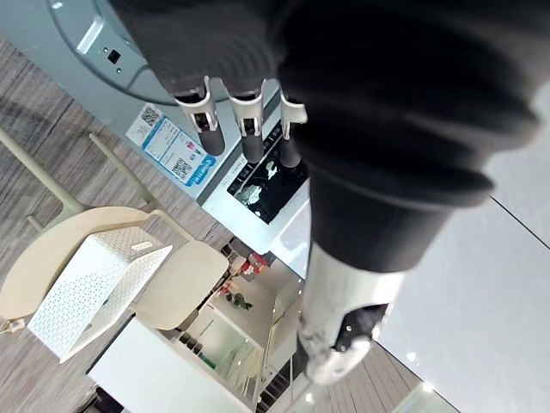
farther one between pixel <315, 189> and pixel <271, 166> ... pixel <271, 166>
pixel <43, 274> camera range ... 25 inches
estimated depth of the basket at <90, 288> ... 27 inches
